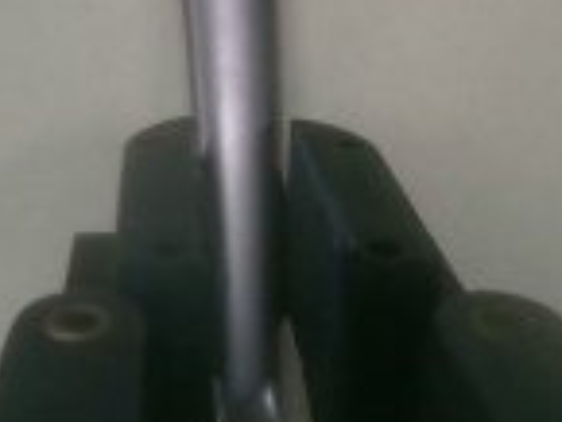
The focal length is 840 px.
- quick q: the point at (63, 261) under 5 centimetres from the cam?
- no
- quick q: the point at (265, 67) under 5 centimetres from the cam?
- no
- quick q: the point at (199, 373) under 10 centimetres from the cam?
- yes
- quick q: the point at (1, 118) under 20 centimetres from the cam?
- yes
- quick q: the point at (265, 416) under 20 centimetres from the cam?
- yes
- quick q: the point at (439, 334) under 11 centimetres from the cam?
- yes
